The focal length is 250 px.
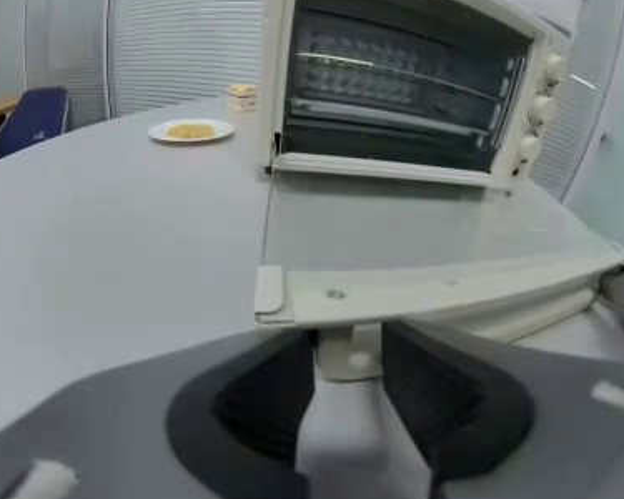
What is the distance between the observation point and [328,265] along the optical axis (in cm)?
18.5

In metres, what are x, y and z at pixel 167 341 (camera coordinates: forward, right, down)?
(0.126, -0.077, 0.051)

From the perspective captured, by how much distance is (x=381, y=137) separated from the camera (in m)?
0.286

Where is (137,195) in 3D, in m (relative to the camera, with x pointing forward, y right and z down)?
(0.227, -0.179, -0.048)

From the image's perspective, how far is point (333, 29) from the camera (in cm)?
20.0

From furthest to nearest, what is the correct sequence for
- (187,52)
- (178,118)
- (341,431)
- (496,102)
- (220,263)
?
(187,52) > (178,118) > (496,102) > (220,263) > (341,431)

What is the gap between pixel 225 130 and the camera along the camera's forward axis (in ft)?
1.328

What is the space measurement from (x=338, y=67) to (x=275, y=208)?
17.6 cm

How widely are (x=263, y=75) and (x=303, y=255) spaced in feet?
0.575

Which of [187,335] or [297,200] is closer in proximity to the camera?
[187,335]

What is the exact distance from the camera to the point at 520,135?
25.9 centimetres

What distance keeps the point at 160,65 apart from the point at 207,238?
3.517 ft

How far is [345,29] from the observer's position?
202 mm

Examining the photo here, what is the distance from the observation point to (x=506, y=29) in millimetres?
179

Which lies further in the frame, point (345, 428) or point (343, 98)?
point (343, 98)

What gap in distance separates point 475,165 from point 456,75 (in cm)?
14.0

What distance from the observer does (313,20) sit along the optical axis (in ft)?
0.628

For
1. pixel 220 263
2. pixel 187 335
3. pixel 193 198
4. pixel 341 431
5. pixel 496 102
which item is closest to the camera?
pixel 341 431

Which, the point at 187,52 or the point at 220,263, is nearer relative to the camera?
the point at 220,263

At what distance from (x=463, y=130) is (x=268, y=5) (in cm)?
30.0

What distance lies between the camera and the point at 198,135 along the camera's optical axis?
37.3 cm

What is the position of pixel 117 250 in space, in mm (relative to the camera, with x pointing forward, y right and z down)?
(168, -147, 6)

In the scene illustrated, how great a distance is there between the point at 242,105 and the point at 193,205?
505mm
